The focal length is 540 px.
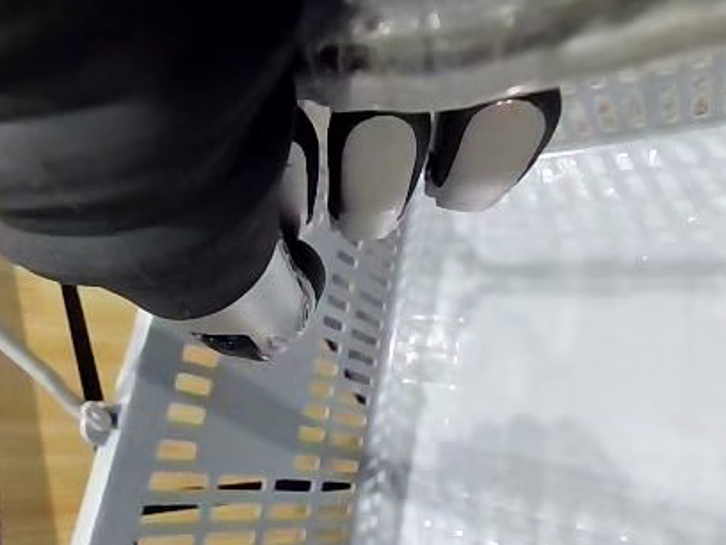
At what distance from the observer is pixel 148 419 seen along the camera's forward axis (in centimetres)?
22.2

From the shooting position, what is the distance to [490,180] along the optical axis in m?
0.103

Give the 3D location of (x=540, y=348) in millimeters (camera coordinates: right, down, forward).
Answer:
(97, 43, 320)

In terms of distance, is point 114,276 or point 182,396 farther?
point 182,396

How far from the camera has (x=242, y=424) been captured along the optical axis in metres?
0.266

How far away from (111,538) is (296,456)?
11.7cm

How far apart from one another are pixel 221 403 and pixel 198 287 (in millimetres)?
193

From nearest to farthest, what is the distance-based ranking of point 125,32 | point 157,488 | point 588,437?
point 125,32
point 157,488
point 588,437

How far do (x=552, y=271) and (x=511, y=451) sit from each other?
0.341 ft

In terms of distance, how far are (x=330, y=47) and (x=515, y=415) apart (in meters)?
0.283

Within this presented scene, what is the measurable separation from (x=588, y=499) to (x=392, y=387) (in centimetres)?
12.1

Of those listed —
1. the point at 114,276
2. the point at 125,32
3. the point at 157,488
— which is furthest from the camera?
the point at 157,488

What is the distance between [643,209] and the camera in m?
0.317

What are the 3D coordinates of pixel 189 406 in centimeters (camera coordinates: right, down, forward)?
(-8.0, 6.2, 23.8)

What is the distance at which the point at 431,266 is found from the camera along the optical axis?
1.194 ft

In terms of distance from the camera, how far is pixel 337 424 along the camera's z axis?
1.081ft

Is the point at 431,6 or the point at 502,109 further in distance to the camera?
the point at 502,109

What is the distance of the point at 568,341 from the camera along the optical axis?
1.030 ft

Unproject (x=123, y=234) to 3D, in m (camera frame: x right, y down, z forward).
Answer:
(-0.030, -0.005, 0.063)

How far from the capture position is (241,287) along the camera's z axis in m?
0.081

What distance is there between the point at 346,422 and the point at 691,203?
0.221 meters

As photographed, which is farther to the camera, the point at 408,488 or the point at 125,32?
the point at 408,488

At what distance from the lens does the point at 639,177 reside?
32.3cm
